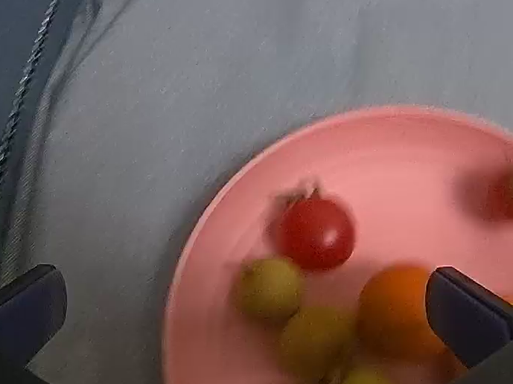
**In this gripper camera view, is the glossy red tomato at pixel <316, 229> narrow enough to fit between fingers that open to 4.7 cm? Return a boolean.**
True

**Measured from the camera's view, what's the offset of the round pink plate at pixel <415, 175> from the glossy red tomato at pixel <316, 229> in left/right, up/down and forward/back?**
Right: 4.8 cm; up: 1.9 cm; forward: 2.5 cm

